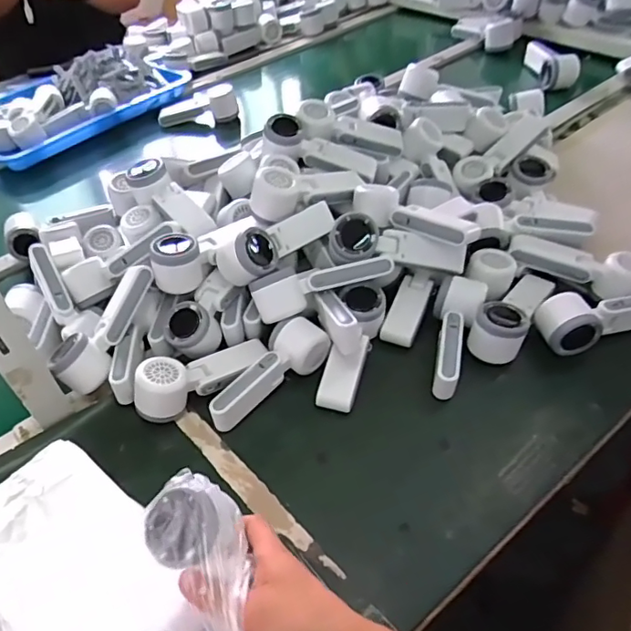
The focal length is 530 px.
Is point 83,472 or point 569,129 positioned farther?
point 569,129

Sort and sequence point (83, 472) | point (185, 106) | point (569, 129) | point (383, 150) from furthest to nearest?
point (185, 106) → point (569, 129) → point (383, 150) → point (83, 472)

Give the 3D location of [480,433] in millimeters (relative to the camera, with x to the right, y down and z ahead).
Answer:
(178, 131, 590)

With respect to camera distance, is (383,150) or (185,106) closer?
(383,150)

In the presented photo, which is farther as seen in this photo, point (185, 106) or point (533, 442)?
point (185, 106)

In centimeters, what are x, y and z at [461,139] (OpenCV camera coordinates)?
(22.7, -27.2, 90.1)

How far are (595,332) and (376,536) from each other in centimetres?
35.7

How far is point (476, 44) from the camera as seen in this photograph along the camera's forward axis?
129.6cm

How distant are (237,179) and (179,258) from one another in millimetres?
224

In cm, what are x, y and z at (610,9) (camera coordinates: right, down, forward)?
(61.2, -63.3, 125.2)

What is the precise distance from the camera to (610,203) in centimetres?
108.9

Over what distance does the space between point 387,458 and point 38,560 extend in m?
0.350

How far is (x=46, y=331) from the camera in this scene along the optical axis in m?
0.657

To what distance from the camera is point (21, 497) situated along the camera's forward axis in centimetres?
45.9

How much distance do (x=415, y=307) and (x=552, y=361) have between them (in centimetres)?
17.1

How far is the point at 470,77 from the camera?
54.25 inches

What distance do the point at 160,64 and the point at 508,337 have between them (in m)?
1.061

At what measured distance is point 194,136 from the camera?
114.9 centimetres

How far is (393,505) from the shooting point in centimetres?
52.5

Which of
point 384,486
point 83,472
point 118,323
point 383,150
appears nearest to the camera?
point 83,472

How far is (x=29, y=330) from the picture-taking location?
0.662m

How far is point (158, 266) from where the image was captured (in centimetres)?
62.8

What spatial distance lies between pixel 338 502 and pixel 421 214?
14.36 inches
